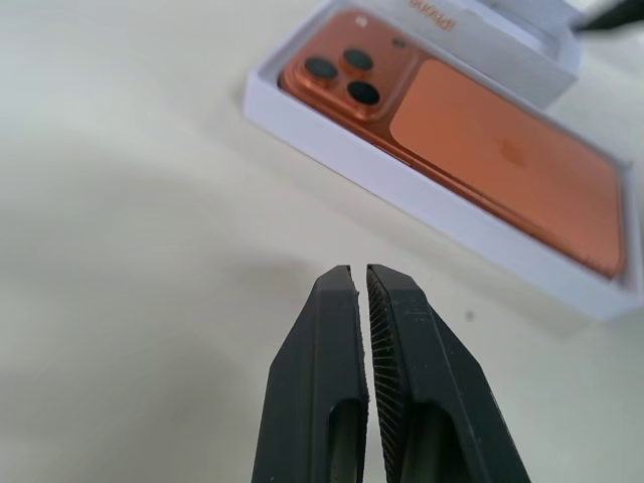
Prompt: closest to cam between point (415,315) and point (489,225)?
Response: point (415,315)

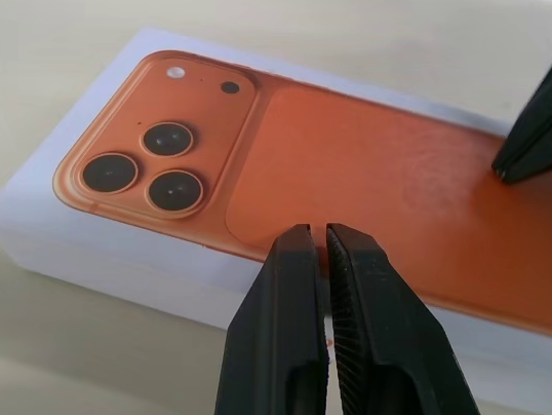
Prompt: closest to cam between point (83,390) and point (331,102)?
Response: point (83,390)

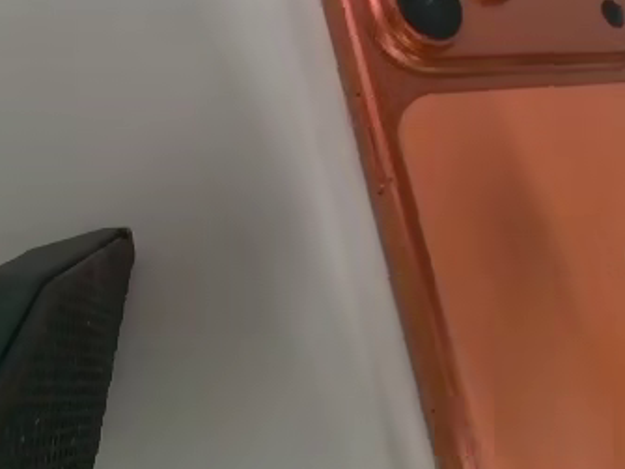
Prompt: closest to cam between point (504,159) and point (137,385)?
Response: point (137,385)

